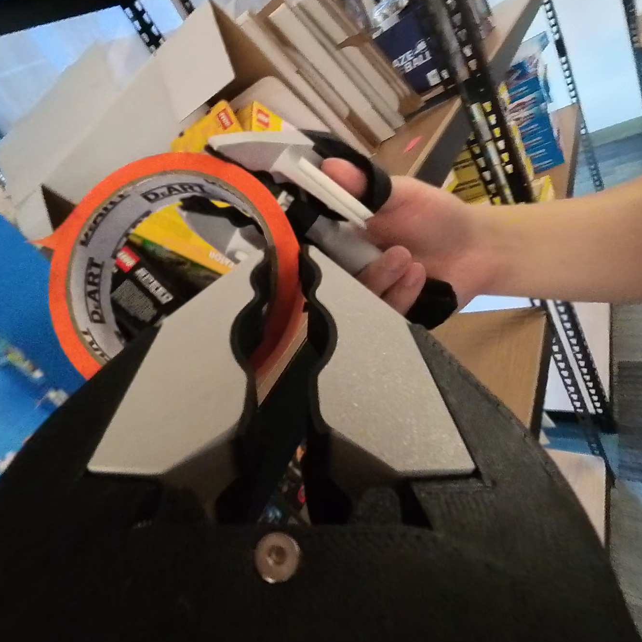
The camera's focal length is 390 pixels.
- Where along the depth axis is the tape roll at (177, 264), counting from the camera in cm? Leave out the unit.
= 42.7
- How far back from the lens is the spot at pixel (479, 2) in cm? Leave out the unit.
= 106.4
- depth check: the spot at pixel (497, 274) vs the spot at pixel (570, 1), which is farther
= spot at pixel (570, 1)
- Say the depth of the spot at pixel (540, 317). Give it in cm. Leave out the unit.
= 92.1
